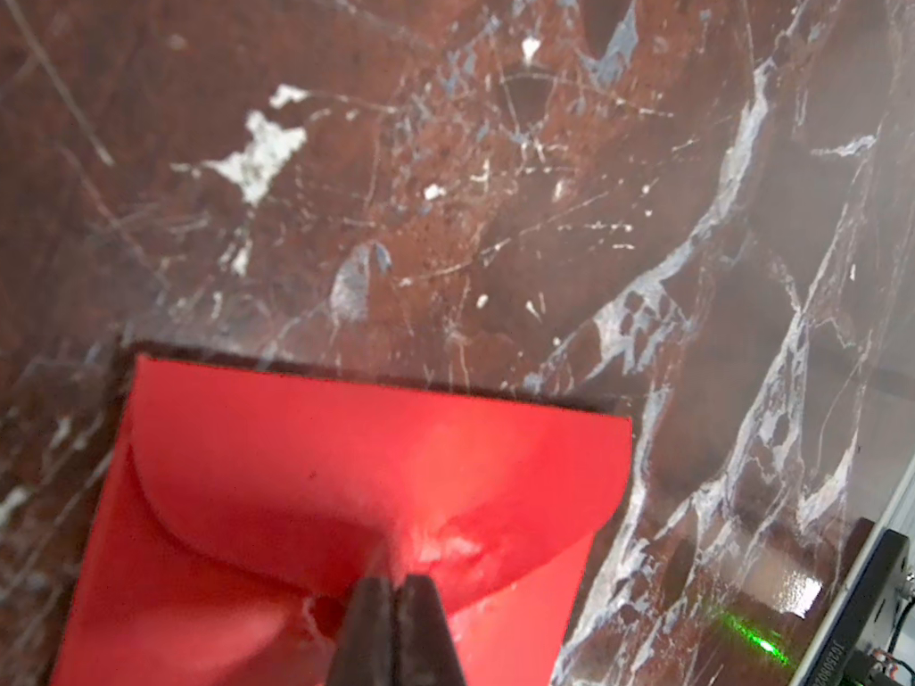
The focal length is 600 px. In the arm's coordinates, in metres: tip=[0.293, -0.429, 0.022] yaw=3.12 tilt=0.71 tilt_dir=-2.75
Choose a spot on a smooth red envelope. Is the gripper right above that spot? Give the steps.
Smooth red envelope: pixel (332, 458)
Spot straight below the gripper: (368, 579)
Error right in the image ~ -0.010 m
Error up in the image ~ 0.026 m
Image right, in the arm's axes = (cos(yaw), sin(yaw)) = (cos(3.12), sin(3.12)) = (-1.000, 0.022)
Image up, in the arm's axes = (-sin(yaw), cos(yaw)) = (-0.022, -1.000)
Move = error right * image right + error up * image up = -0.010 * (-1.000, 0.022) + 0.026 * (-0.022, -1.000) = (0.009, -0.026) m
Target = tip + move = (0.293, -0.429) + (0.009, -0.026) = (0.302, -0.455) m
Length of the move = sqrt(0.009**2 + (-0.026)**2) = 0.028 m
Lined up (within 0.02 m)? 0.028 >= 0.02, so no
